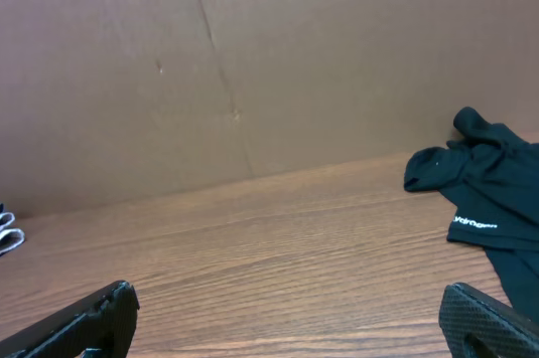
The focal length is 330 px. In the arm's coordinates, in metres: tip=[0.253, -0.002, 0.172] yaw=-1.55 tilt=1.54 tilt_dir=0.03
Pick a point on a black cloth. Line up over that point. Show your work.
Black cloth: pixel (529, 190)
Spot straight below the gripper: below the image
Error right in the image ≈ 0.254 m
Error up in the image ≈ 0.268 m
Image right, in the arm's axes = (cos(yaw), sin(yaw)) = (cos(-1.55), sin(-1.55)) = (0.021, -1.000)
Image up, in the arm's axes = (-sin(yaw), cos(yaw)) = (1.000, 0.021)
Move = error right × image right + error up × image up = 0.254 × (0.021, -1.000) + 0.268 × (1.000, 0.021) = (0.273, -0.248) m
New position = tip + move = (0.253, -0.002) + (0.273, -0.248) = (0.526, -0.250) m
Distance to move = √(0.273² + (-0.248)²) = 0.369 m
Already lined up (within 0.02 m)? 0.369 ≥ 0.02, so no
